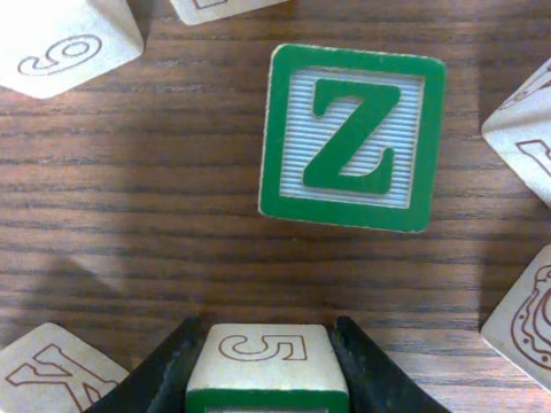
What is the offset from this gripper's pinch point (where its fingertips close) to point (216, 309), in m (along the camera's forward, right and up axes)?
(0.002, -0.012, 0.007)

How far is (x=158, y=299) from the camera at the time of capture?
9.6 centimetres

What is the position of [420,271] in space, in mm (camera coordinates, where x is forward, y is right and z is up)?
(97, 37, -17)

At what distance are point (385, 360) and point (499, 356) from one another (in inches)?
1.93

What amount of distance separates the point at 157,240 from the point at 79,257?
21 mm

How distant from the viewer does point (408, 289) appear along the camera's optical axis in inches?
3.82

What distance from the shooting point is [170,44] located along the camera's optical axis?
0.092 meters

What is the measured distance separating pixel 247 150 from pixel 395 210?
43 mm

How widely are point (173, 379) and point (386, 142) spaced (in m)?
0.056

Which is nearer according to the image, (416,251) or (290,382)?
(290,382)

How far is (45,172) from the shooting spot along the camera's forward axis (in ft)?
0.307

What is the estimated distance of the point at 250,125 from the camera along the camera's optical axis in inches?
3.68

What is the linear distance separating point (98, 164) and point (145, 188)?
1.4 cm

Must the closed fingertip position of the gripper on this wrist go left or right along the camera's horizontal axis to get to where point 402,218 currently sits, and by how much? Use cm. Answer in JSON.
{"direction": "right", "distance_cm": 2.6}

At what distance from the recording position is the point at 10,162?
0.093m

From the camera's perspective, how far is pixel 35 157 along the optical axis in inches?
3.68

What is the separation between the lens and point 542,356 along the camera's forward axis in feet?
0.254

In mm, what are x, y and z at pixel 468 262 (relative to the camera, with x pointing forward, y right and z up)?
(97, 50, -14)

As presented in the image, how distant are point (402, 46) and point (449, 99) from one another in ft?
0.058

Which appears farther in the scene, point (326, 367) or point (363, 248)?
point (363, 248)

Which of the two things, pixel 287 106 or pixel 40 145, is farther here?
pixel 40 145

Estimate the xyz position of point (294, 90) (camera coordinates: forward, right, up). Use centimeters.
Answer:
(6.3, 0.3, 2.0)

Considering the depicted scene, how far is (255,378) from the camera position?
0.072m

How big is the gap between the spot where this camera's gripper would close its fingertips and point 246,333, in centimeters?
0.7
